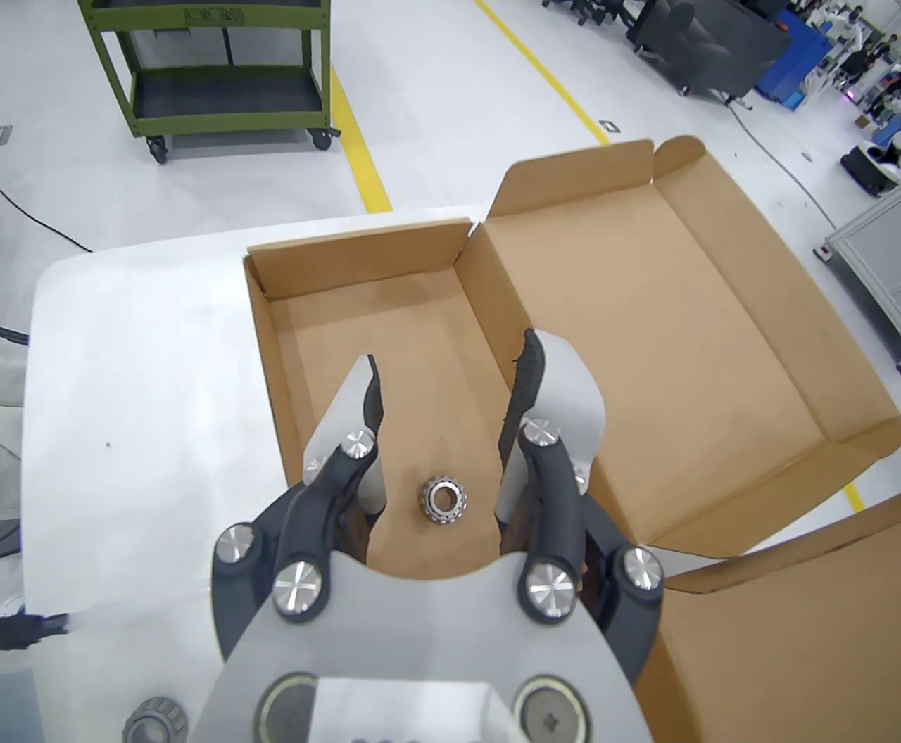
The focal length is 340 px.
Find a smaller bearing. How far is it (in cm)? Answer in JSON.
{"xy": [442, 502], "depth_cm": 27.8}
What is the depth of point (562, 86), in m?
1.988
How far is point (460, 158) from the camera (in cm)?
146.2
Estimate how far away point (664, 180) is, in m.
0.339
